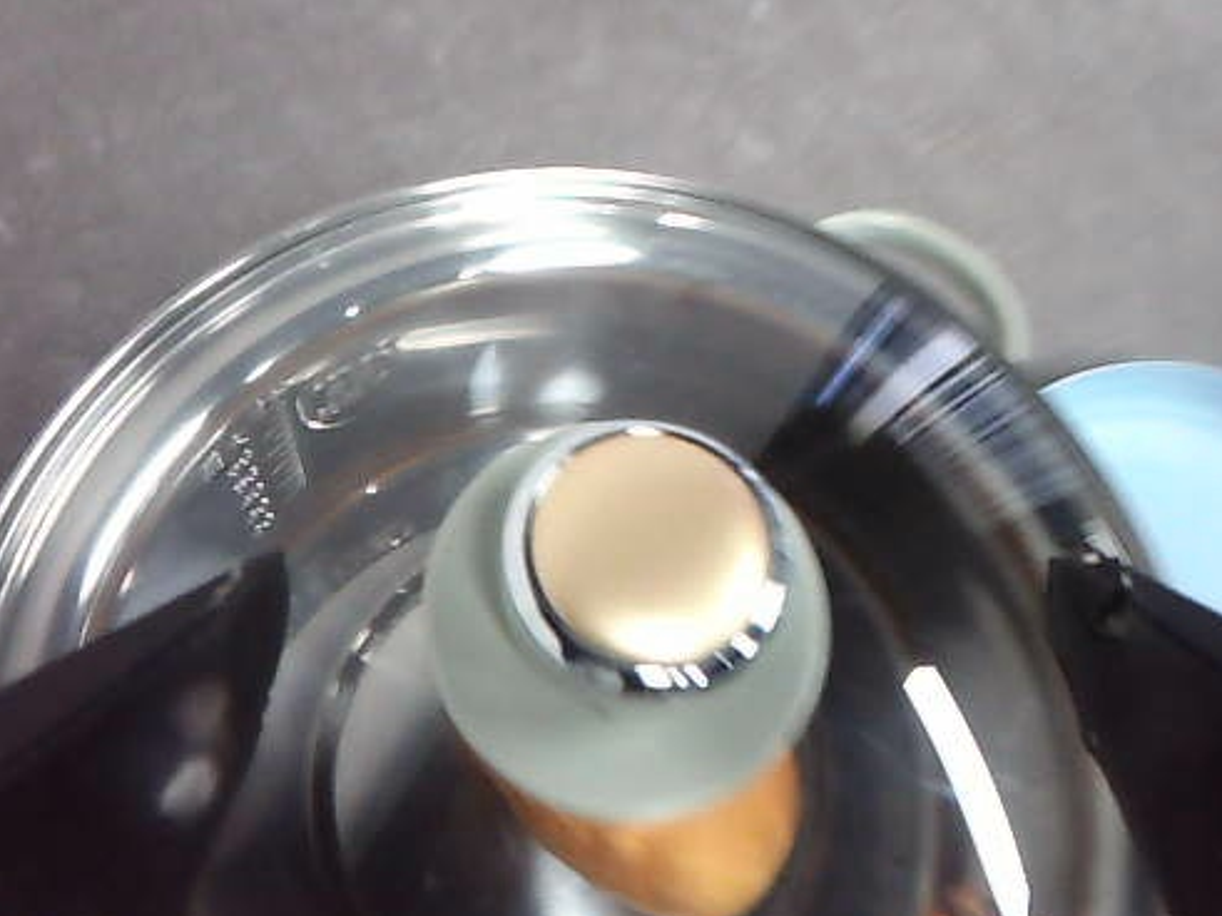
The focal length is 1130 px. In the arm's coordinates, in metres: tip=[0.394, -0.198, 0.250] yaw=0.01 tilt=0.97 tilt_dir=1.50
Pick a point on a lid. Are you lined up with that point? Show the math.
Lid: pixel (309, 409)
Going straight down, the gripper lands at: (624, 744)
Gap right in the picture ≈ -0.073 m
Gap up in the picture ≈ 0.089 m
Picture right, in the arm's axes = (cos(yaw), sin(yaw)) = (cos(0.01), sin(0.01)) = (1.000, 0.010)
Picture up, in the arm's axes = (-sin(yaw), cos(yaw)) = (-0.010, 1.000)
Move = gap right · picture right + gap up · picture up = -0.073 · (1.000, 0.010) + 0.089 · (-0.010, 1.000) = (-0.074, 0.088) m
Goal = tip + move = (0.394, -0.198) + (-0.074, 0.088) = (0.320, -0.110) m
Length of the move = √((-0.074)² + 0.088²) = 0.115 m
Lined up (within 0.02 m)? 0.115 ≥ 0.02, so no
